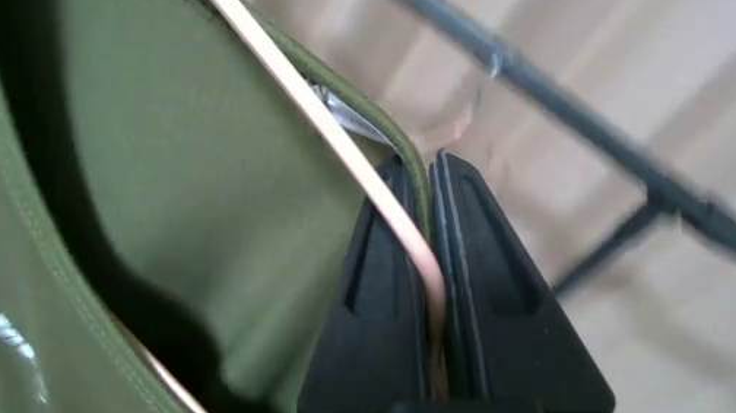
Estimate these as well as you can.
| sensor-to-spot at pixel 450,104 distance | 637 mm |
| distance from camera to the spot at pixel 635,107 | 545 mm |
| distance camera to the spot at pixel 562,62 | 552 mm |
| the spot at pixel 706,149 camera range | 542 mm |
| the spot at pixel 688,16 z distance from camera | 476 mm |
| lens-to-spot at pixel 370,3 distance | 600 mm |
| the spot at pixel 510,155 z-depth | 645 mm |
